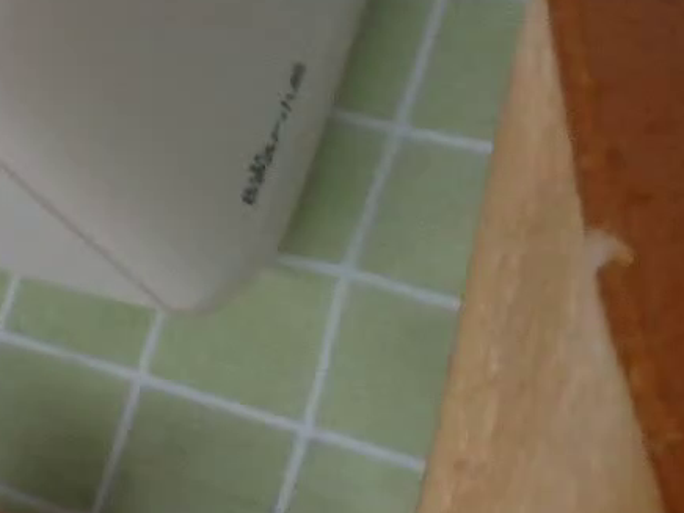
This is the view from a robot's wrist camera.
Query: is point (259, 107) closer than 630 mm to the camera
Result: Yes
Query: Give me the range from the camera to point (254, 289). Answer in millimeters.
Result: 371 mm
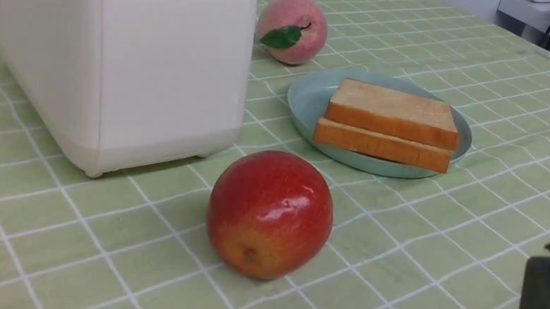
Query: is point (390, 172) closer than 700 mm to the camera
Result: Yes
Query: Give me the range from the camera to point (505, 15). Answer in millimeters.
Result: 1270 mm
